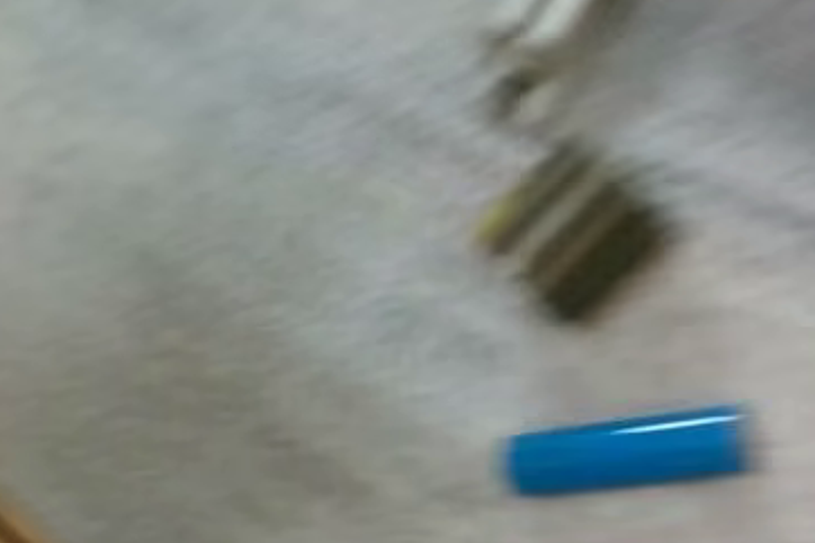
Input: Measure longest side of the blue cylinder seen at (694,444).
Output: 64 millimeters
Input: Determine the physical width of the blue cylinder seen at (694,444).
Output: 18 millimeters
